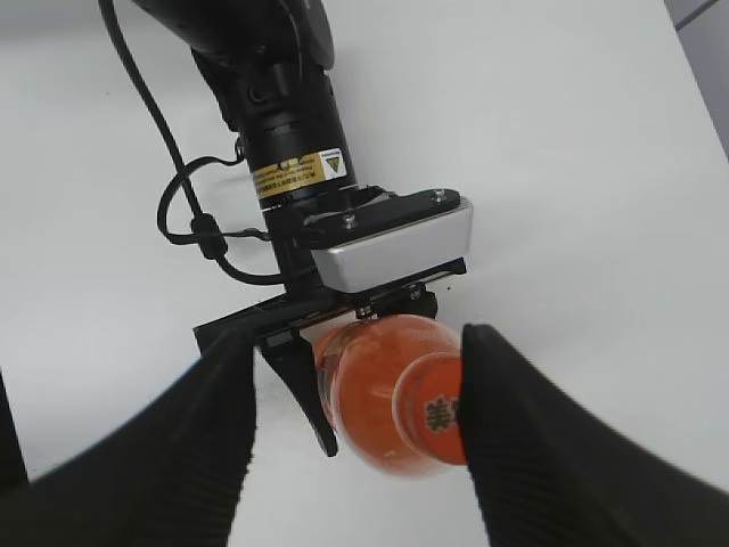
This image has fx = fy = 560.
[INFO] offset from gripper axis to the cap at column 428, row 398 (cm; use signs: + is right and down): (2, 2)
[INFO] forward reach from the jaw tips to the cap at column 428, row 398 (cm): 2
